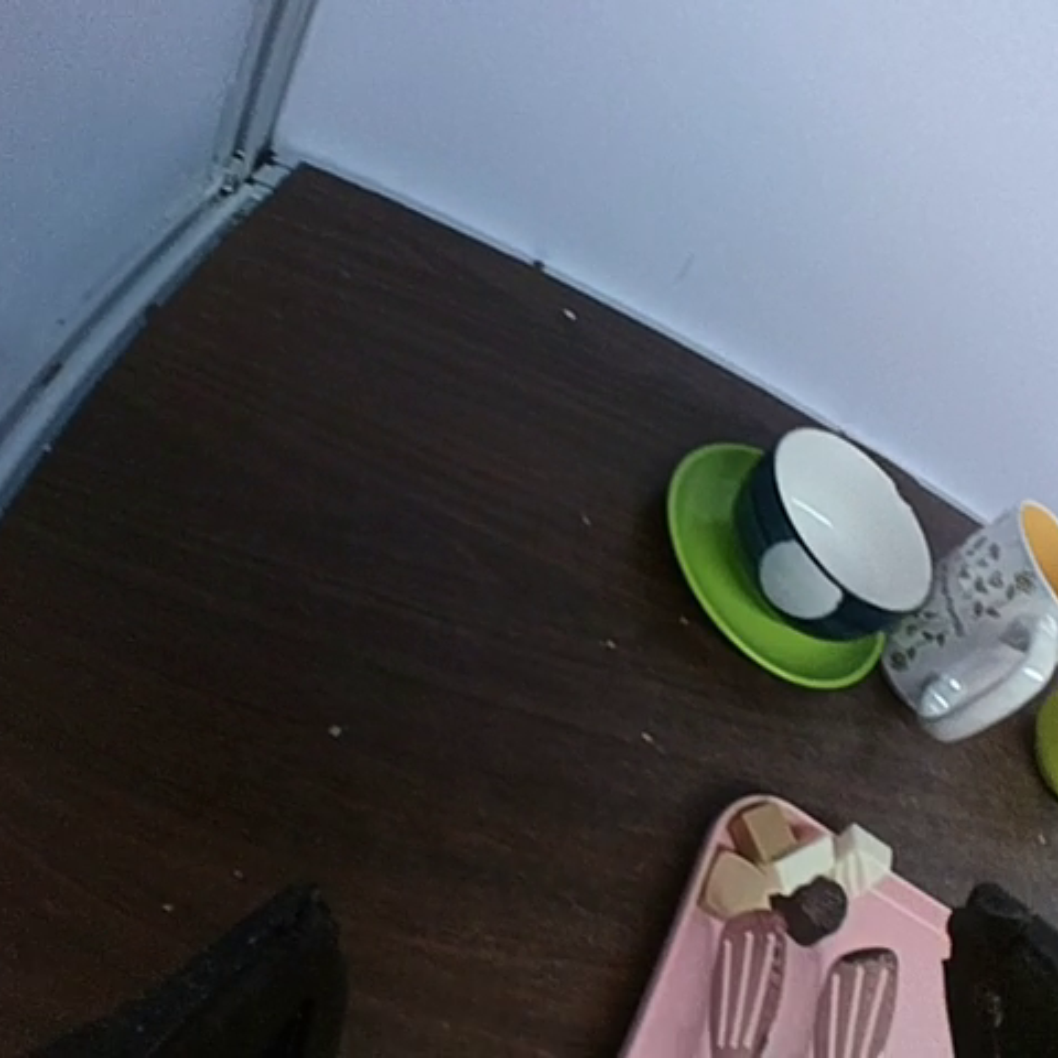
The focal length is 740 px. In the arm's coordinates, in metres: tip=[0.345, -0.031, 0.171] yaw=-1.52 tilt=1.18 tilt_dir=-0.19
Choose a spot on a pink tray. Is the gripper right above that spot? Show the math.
Pink tray: at (895, 915)
Where the gripper would land: (394, 993)
Gap right in the image ≈ 0.237 m
Gap up in the image ≈ 0.050 m
Image right, in the arm's axes = (cos(yaw), sin(yaw)) = (cos(-1.52), sin(-1.52)) = (0.051, -0.999)
Image up, in the arm's axes = (-sin(yaw), cos(yaw)) = (0.999, 0.051)
Move = gap right × image right + gap up × image up = 0.237 × (0.051, -0.999) + 0.050 × (0.999, 0.051) = (0.062, -0.234) m
New position = tip + move = (0.345, -0.031) + (0.062, -0.234) = (0.407, -0.265) m
Distance to move = √(0.062² + (-0.234)²) = 0.242 m
Lined up (within 0.02 m)? 0.242 ≥ 0.02, so no
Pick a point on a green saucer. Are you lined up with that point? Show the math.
Green saucer: at (710, 474)
Where the gripper would land: (394, 993)
Gap right in the image ≈ 0.120 m
Gap up in the image ≈ 0.273 m
Image right, in the arm's axes = (cos(yaw), sin(yaw)) = (cos(-1.52), sin(-1.52)) = (0.051, -0.999)
Image up, in the arm's axes = (-sin(yaw), cos(yaw)) = (0.999, 0.051)
Move = gap right × image right + gap up × image up = 0.120 × (0.051, -0.999) + 0.273 × (0.999, 0.051) = (0.279, -0.106) m
New position = tip + move = (0.345, -0.031) + (0.279, -0.106) = (0.624, -0.137) m
Distance to move = √(0.279² + (-0.106)²) = 0.298 m
Lined up (within 0.02 m)? 0.298 ≥ 0.02, so no
